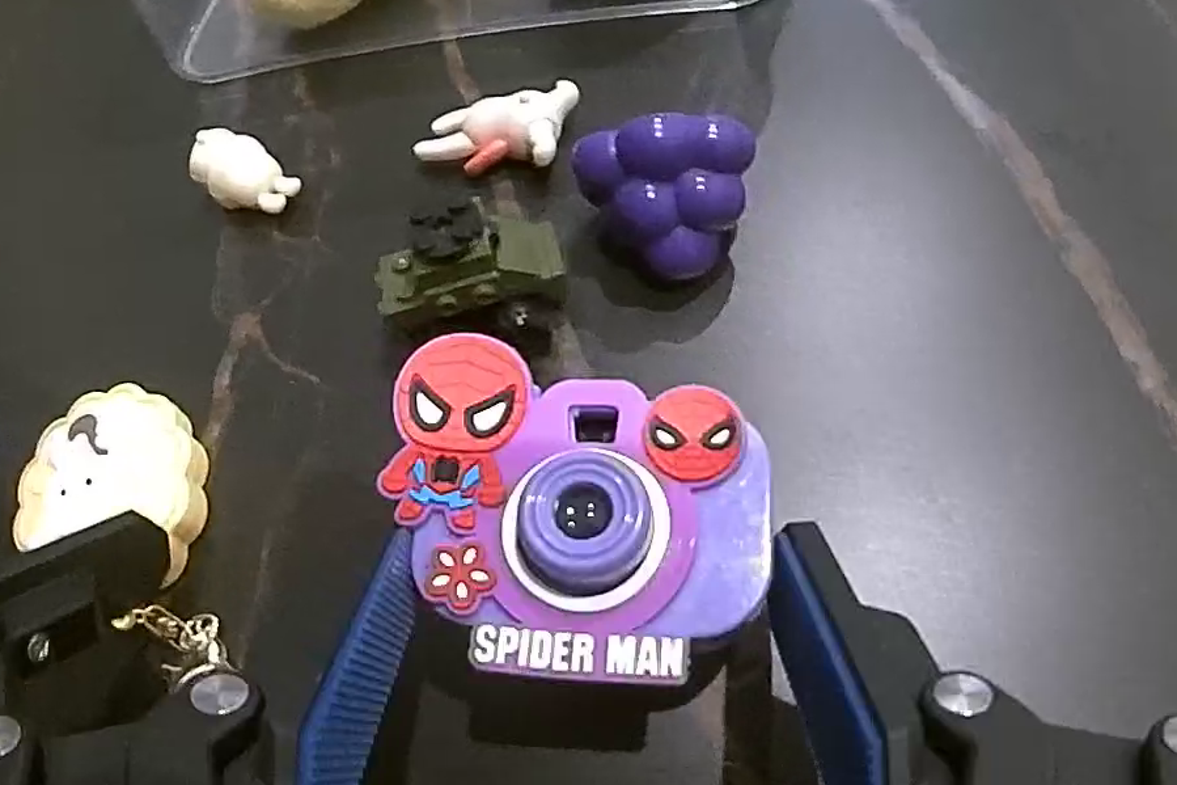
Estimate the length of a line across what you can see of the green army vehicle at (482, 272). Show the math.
Physical size ~ 3.9 cm
Opposite edges: (383, 259), (563, 283)
Size in the image = sqrt((563 - 383)**2 + (283 - 259)**2) = 182 px
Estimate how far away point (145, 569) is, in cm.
13.2
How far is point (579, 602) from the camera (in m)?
0.109
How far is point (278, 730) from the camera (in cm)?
7.2
